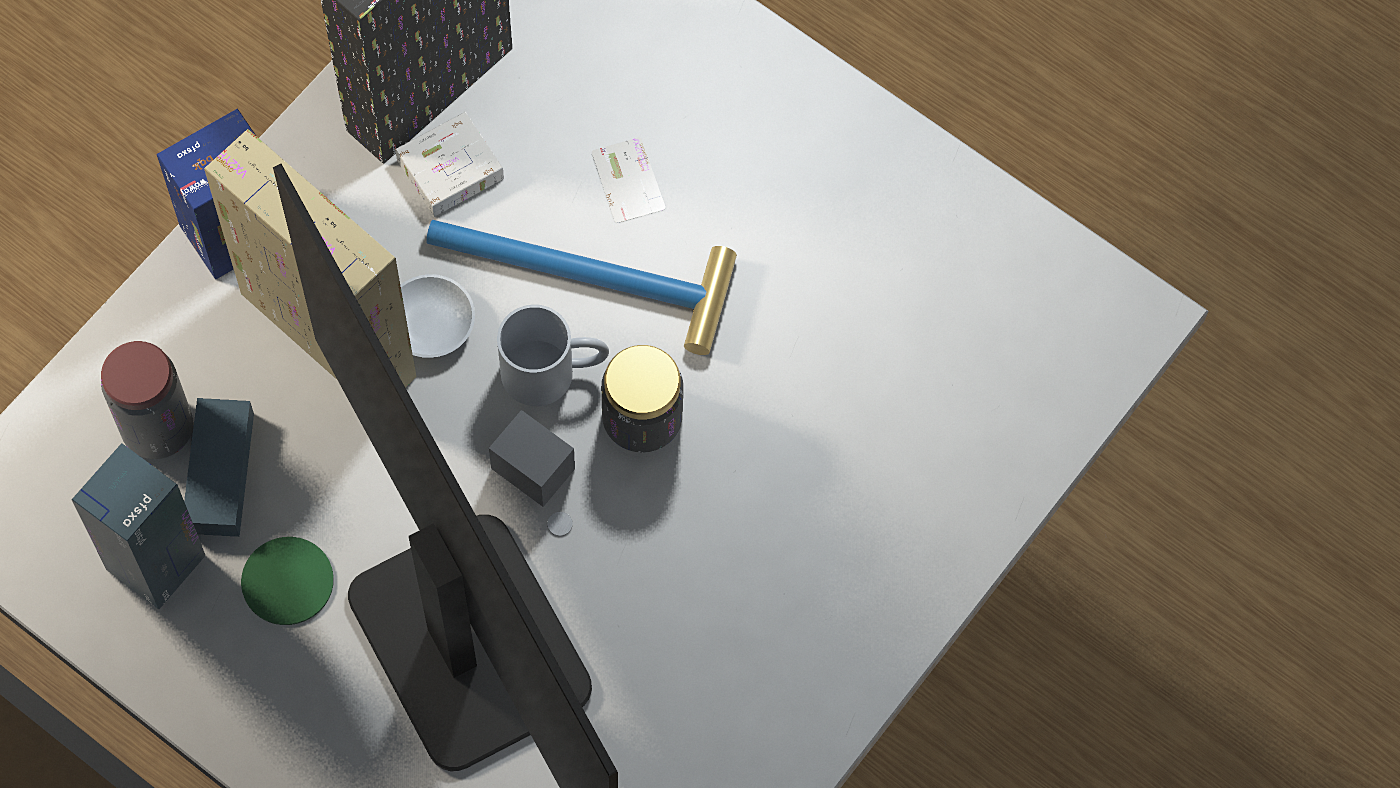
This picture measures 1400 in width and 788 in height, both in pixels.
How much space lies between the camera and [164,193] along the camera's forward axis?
160.81 inches

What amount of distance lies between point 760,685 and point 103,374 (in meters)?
0.690

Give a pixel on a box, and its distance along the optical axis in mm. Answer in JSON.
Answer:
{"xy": [139, 525], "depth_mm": 2780}

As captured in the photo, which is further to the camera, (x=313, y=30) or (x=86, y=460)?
(x=313, y=30)

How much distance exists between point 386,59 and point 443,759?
67.5 cm

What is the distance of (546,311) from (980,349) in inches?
17.33

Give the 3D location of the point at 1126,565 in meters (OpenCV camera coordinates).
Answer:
(0.544, 0.219, 3.913)

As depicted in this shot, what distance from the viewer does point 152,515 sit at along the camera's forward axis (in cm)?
278.9

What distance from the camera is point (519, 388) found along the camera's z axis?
3011 millimetres

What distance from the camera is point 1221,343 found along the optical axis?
4.032 meters

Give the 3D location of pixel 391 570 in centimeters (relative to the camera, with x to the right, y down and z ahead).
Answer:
(-29.8, 17.1, 296.8)

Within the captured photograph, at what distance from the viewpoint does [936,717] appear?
12.576 feet

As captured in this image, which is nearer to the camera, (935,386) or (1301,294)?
(935,386)

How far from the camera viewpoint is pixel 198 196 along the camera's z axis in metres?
2.943

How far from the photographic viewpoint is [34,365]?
13.085 feet

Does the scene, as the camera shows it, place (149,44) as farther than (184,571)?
Yes

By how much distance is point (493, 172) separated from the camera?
3113 mm

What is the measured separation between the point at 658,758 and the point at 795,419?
372mm
